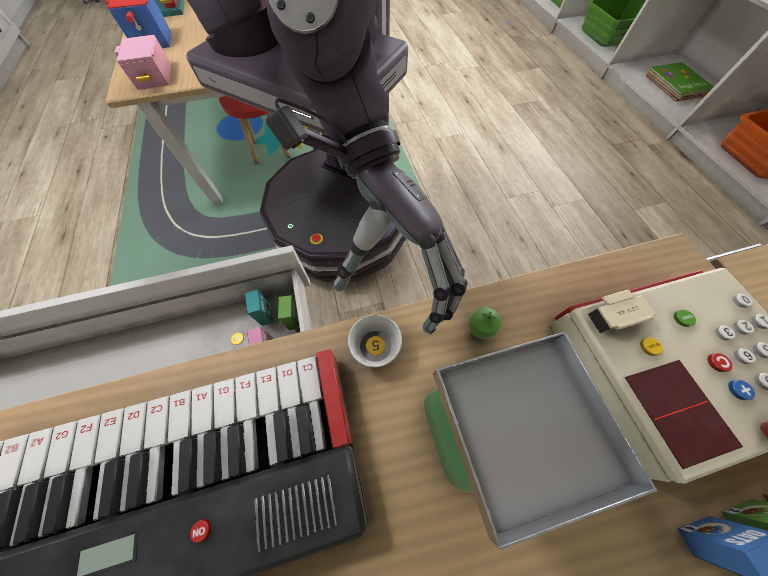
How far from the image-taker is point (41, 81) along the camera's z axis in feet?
6.474

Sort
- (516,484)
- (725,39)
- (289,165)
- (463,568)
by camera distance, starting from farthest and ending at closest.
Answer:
1. (725,39)
2. (289,165)
3. (463,568)
4. (516,484)

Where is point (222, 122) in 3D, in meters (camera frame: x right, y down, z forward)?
(-0.991, -1.015, 1.763)

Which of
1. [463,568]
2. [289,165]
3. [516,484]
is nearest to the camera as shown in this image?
[516,484]

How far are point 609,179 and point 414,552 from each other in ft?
6.221

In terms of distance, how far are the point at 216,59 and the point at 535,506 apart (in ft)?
3.172

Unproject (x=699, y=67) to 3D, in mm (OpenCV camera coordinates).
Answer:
(2017, -1410, 1837)

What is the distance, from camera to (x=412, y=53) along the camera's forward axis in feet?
6.919

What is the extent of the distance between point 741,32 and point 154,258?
3.371 metres

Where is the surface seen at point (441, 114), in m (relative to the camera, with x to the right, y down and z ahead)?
(0.358, -1.079, 1.788)

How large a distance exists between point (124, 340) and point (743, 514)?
0.978 meters

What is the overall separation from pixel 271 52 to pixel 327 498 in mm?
886

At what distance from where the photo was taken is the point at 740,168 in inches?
56.73

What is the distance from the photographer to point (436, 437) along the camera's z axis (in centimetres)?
35.3

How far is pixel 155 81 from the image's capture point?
3.126ft

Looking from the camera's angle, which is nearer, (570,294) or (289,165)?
(570,294)

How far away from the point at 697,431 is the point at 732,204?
6.273ft

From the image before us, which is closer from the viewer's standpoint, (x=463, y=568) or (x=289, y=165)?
(x=463, y=568)

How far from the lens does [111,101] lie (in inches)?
36.90

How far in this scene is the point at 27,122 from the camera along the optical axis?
1775mm

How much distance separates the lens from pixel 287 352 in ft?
1.385

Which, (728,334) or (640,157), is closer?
(728,334)

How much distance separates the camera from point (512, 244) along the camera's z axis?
53.12 inches
